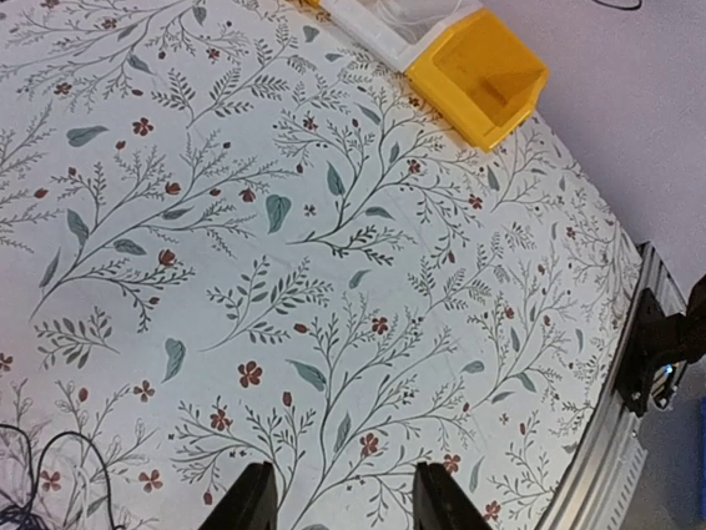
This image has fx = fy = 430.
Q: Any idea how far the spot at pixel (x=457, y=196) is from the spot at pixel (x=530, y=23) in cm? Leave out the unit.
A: 36.8
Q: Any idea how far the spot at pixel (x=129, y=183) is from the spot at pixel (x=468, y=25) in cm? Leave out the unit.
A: 38.2
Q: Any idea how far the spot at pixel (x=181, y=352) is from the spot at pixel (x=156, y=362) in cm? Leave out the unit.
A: 1.7
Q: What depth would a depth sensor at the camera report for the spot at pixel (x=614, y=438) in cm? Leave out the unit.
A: 39.3
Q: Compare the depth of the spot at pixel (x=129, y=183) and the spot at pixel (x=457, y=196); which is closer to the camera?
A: spot at pixel (x=129, y=183)
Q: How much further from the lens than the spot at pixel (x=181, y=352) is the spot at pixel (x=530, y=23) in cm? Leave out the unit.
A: 29.0
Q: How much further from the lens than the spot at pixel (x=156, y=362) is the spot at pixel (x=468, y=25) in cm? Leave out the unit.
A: 17.4
